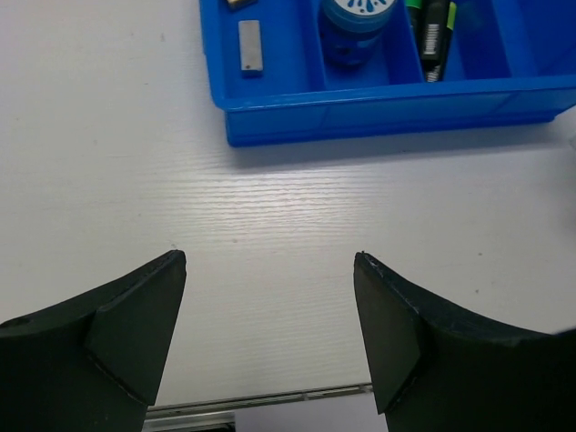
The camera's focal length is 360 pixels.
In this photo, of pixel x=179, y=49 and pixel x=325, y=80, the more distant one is pixel x=179, y=49.
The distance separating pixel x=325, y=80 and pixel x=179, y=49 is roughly 16.2 centimetres.
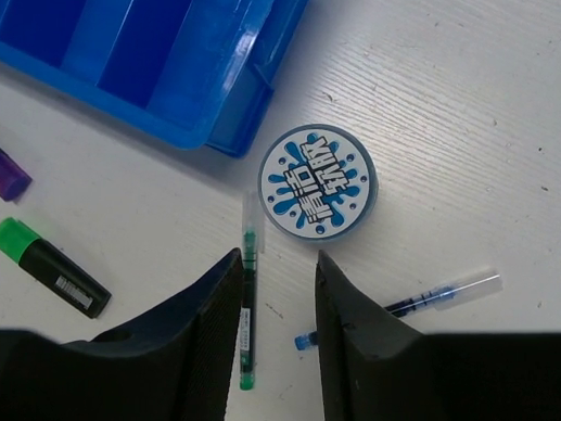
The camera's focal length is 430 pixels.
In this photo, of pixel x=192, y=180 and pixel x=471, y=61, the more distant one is pixel x=192, y=180.
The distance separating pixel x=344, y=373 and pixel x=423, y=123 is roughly 23.8 centimetres.
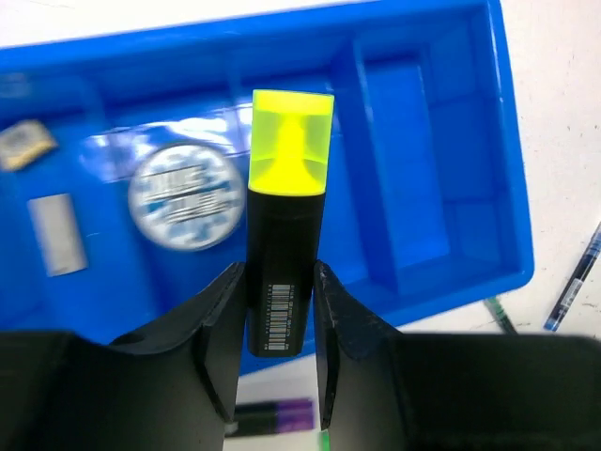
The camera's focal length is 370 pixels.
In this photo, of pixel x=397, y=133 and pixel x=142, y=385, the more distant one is pixel x=397, y=133.
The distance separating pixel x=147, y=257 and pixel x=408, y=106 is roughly 24.3 centimetres.
